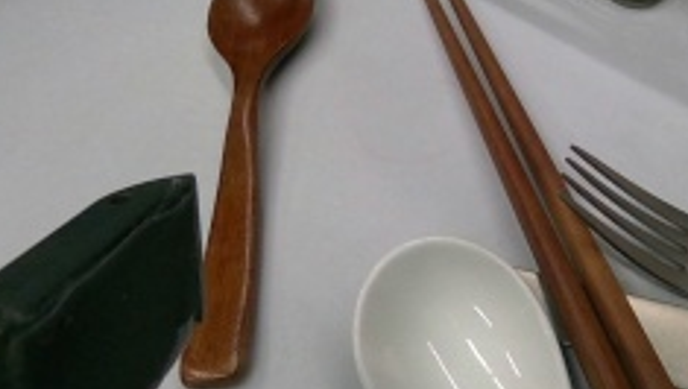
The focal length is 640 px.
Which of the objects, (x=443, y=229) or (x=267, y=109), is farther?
(x=267, y=109)

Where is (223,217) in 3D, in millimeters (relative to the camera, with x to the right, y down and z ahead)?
(-33, 6, 189)

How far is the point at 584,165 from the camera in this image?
0.587ft

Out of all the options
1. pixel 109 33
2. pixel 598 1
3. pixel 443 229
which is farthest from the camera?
pixel 109 33

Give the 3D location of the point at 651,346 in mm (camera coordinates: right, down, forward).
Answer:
(66, 33, 131)

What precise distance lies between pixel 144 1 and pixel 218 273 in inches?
6.54

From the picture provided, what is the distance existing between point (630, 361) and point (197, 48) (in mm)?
199

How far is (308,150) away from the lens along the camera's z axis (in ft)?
0.69

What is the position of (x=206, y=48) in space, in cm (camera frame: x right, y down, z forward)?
(-5.3, -5.8, 25.9)

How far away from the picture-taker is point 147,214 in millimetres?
79

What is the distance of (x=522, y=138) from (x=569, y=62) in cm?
4.5

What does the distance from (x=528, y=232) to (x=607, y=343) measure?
1.46 inches

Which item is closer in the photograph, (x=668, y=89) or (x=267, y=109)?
(x=668, y=89)

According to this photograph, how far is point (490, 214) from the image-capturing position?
176mm

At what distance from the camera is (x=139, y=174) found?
0.718 feet

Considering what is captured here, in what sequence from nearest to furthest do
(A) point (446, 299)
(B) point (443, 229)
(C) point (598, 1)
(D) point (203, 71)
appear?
(A) point (446, 299), (B) point (443, 229), (C) point (598, 1), (D) point (203, 71)

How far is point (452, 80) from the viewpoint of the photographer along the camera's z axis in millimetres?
215

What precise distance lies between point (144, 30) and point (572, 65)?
177mm

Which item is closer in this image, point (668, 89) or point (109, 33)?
point (668, 89)

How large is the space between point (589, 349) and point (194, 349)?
9.3cm

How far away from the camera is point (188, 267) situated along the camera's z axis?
0.283 ft

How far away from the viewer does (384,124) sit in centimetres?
20.9

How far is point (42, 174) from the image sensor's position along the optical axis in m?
0.23
